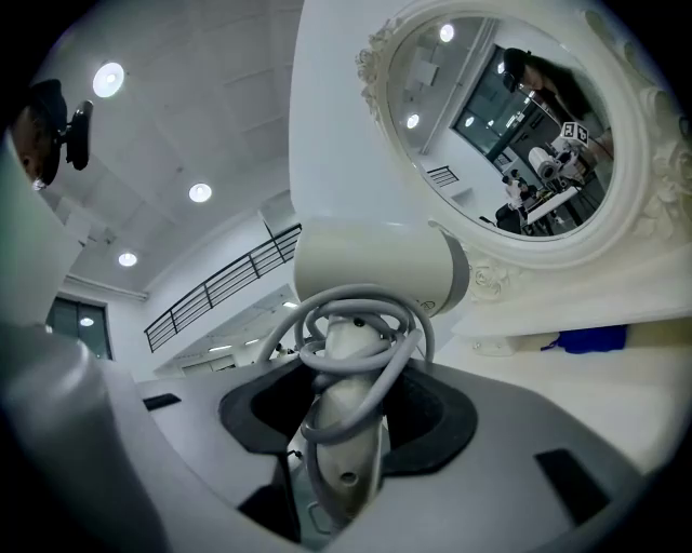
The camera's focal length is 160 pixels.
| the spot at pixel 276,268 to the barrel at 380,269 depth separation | 3500 mm |
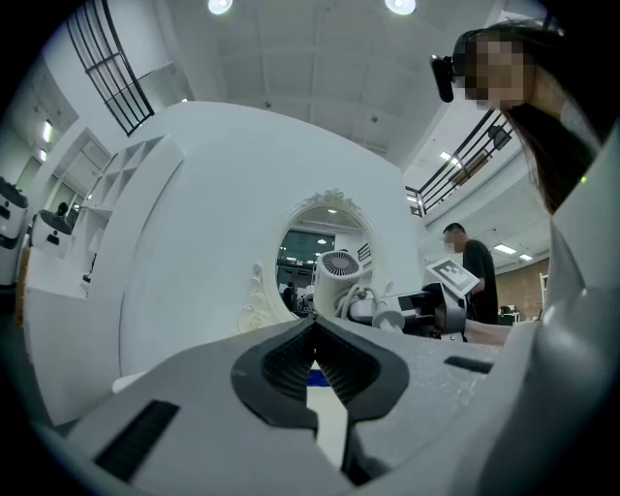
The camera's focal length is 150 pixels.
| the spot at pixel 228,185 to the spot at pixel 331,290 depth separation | 555 mm |
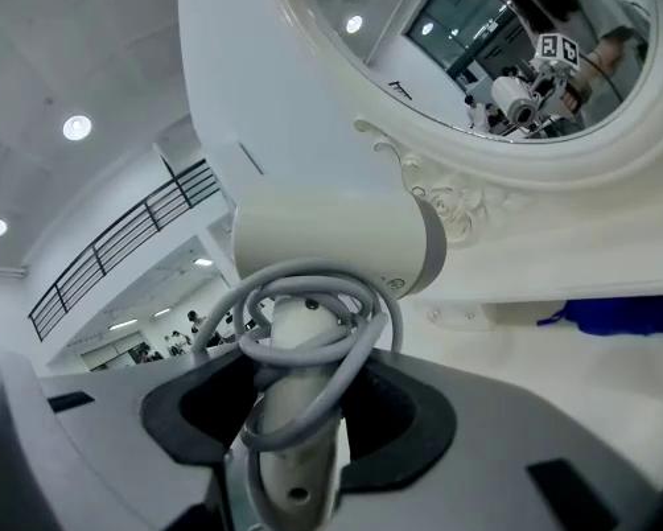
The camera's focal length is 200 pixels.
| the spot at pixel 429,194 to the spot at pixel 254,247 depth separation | 245 mm |
